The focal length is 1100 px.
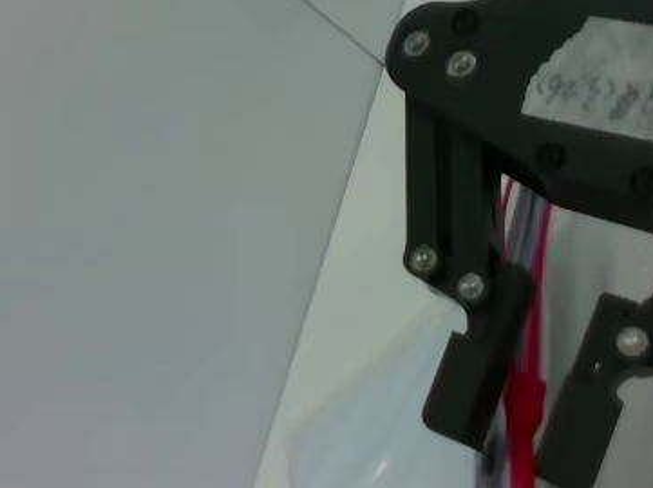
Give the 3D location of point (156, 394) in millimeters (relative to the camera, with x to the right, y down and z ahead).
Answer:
(-84, 75, 546)

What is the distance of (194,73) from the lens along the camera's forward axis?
61.4cm

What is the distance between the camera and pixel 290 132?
2.124 ft

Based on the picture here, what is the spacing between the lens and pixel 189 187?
0.592 metres

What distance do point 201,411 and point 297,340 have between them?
7.7cm

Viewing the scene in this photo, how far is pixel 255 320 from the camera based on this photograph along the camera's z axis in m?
0.595

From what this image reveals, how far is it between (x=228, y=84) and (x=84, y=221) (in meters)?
0.132

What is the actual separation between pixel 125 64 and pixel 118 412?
18.9 cm

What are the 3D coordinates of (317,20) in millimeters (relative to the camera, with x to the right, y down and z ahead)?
(-5, -139, 682)

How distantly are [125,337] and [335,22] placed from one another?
0.251 meters

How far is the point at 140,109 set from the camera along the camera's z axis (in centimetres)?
58.6

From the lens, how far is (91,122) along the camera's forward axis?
565mm

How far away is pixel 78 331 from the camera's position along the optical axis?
1.740 ft

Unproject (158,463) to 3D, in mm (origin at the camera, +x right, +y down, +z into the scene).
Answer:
(-82, 107, 537)

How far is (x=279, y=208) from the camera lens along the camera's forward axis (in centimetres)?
62.7

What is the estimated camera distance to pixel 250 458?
0.571m

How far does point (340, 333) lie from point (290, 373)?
4.1cm
